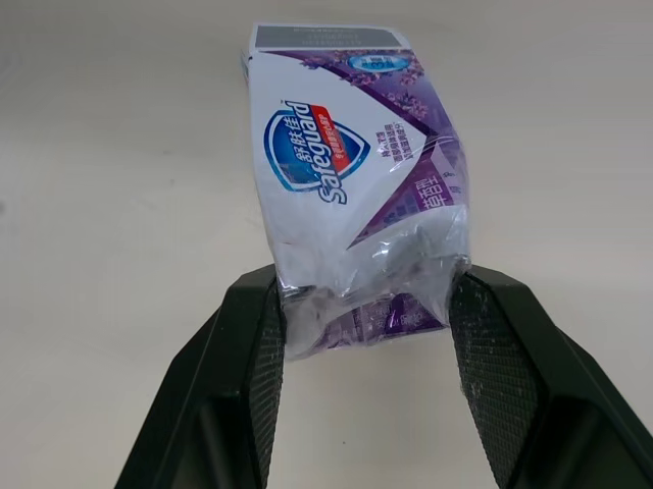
Camera-to-point at x=289, y=228 range? No need to be exact. Don't use digits. -> nine centimetres
Depth estimate for the point at x=417, y=79, please. No need to be exact. Don't use digits. -> twelve centimetres
From the camera, how far is the point at x=318, y=54? No need to be exact. Don't use digits. -> twelve centimetres
how far away is the point at x=348, y=180 from the camera in this shot
No need to be exact. Don't use digits. -> ten centimetres
Say how far the point at x=560, y=347 is from the point at x=289, y=228. No need to be exact. Don't use digits. -> six centimetres
Verify: the point at x=3, y=204 has smaller depth from the camera than the point at x=560, y=347. Answer yes or no. -> no
what is distance of the point at x=399, y=253 to the camera
No need to be exact. Don't use digits. -> nine centimetres
